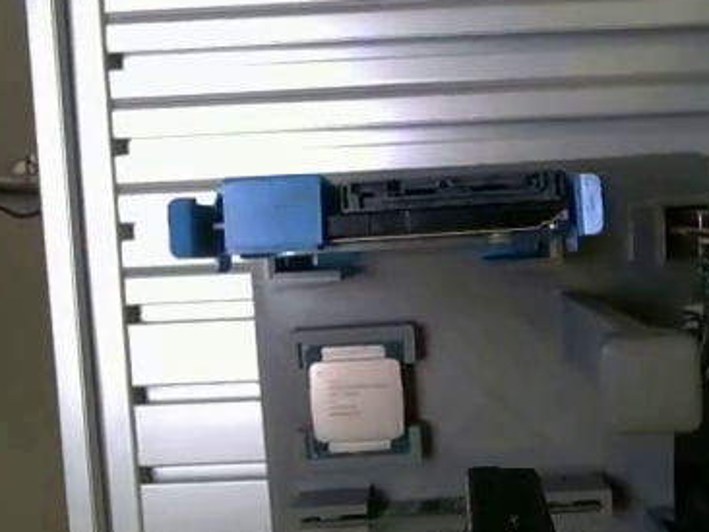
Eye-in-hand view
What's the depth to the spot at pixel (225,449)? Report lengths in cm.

Around 37.1 cm.

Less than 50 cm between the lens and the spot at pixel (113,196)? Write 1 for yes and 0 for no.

1

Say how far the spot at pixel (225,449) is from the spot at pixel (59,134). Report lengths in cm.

Looks like 16.6 cm.

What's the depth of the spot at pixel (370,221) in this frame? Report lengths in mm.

Roughly 203 mm from the viewpoint.

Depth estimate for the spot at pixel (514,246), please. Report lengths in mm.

330 mm from the camera.

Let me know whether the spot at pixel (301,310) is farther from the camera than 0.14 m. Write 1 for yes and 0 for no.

1

